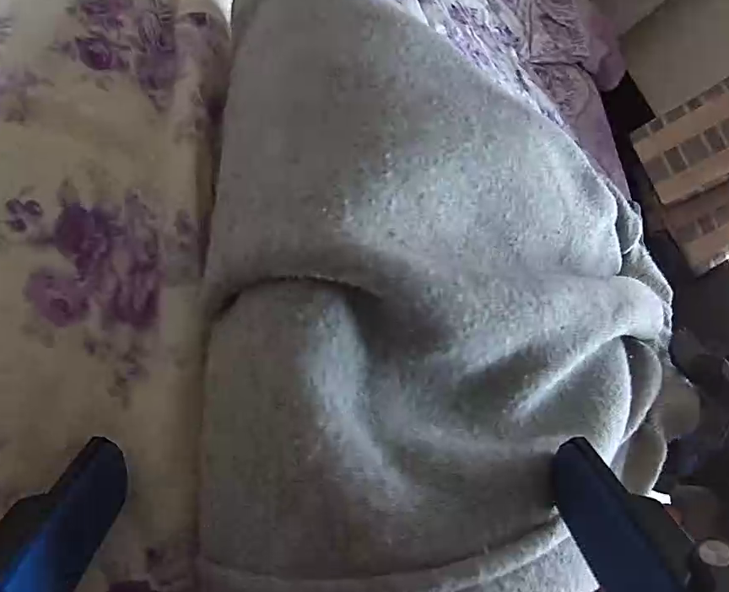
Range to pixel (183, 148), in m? Around 0.15 m.
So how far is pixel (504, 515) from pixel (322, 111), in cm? Around 10 cm.
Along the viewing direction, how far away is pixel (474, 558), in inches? Around 4 in.
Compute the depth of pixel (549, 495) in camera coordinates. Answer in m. Around 0.11 m.
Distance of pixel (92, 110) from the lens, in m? Around 0.13 m.
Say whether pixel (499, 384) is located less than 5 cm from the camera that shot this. No.
